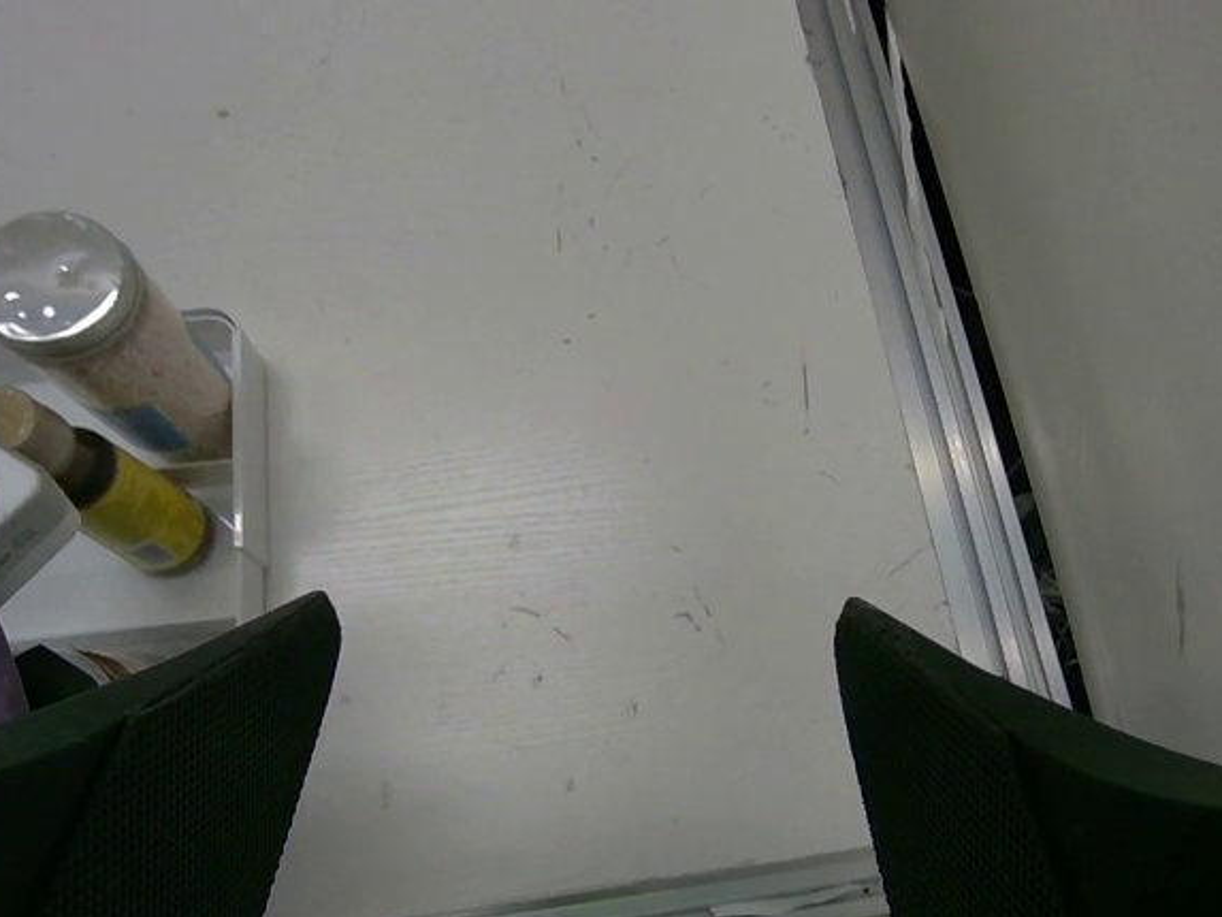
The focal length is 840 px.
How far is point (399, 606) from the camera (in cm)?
43.7
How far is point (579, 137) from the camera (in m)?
0.529
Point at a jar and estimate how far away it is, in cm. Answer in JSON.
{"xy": [56, 288], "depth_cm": 30.7}
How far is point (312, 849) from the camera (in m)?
0.401
